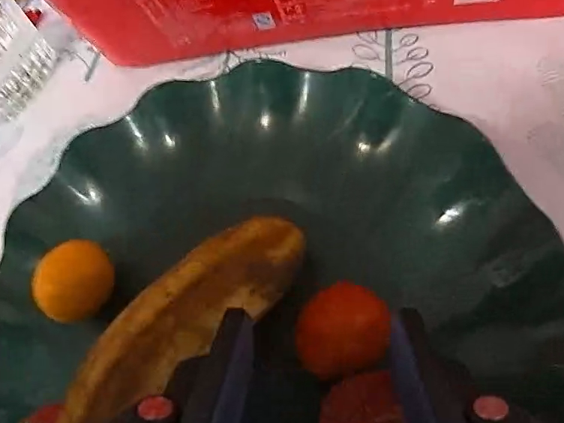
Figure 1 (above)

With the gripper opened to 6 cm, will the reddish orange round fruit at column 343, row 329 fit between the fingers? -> yes
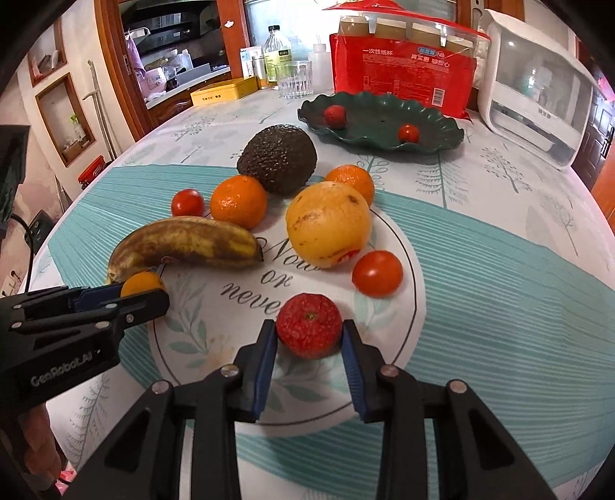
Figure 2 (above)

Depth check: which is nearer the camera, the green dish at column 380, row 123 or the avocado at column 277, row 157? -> avocado
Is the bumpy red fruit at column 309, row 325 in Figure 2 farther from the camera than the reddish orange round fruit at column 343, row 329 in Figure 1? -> no
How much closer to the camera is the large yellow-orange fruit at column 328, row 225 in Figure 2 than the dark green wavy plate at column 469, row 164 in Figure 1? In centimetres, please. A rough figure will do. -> 3
